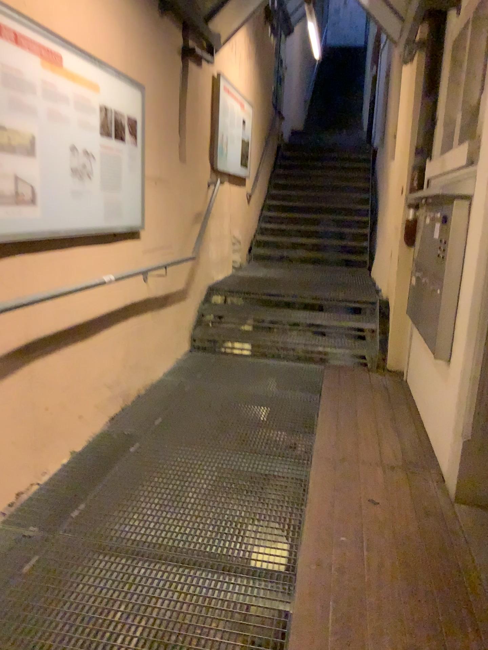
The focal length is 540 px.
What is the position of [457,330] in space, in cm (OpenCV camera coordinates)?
(99, 6, 247)

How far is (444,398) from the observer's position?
266 centimetres

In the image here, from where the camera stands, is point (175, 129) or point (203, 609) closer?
point (203, 609)

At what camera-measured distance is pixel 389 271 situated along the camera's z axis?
174 inches

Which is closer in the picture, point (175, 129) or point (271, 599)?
point (271, 599)

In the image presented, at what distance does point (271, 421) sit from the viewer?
3338 mm

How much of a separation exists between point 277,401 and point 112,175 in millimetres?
1808

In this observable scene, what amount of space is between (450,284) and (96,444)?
1998 mm

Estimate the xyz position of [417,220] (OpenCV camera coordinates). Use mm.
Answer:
(1303, -728, 4031)

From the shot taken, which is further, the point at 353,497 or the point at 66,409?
the point at 66,409

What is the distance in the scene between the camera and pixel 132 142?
3354mm

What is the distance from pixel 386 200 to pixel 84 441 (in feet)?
9.66

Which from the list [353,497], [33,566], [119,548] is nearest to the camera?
[33,566]

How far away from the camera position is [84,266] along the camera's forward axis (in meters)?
2.82

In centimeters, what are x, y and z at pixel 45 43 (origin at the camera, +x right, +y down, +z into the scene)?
(-85, -119, 232)

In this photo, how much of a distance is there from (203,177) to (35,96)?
2.67 m

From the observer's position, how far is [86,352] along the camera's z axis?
294 centimetres

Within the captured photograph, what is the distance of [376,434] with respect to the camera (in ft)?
10.6

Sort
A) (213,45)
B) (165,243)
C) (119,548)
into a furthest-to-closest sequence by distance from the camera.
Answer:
(213,45) > (165,243) > (119,548)

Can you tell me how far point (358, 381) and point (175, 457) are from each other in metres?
1.88

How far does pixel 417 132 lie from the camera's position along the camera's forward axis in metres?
4.08

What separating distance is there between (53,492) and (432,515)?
168 centimetres

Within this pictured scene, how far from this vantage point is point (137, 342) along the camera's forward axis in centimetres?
365
